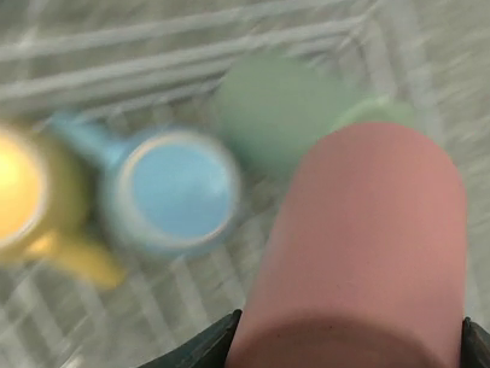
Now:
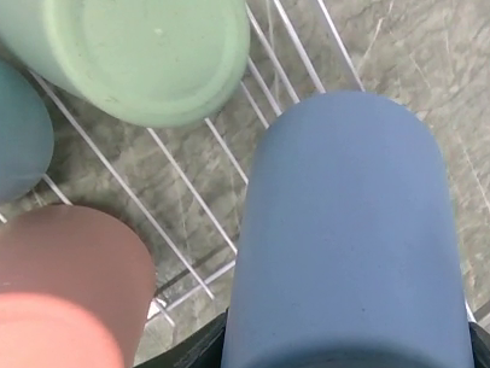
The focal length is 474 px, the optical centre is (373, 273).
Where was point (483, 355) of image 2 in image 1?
on the gripper
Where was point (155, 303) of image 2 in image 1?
hidden
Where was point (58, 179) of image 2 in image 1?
hidden
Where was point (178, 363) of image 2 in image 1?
on the gripper
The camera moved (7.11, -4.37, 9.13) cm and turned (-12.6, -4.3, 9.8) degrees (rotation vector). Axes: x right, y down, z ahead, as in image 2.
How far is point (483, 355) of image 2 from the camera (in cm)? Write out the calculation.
Same point in image 1: it moves with the camera, so can't triangulate
Estimated depth ≈ 11.4 cm
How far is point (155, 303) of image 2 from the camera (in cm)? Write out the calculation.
Same point in image 1: hidden, so can't triangulate
Estimated depth ≈ 31.4 cm
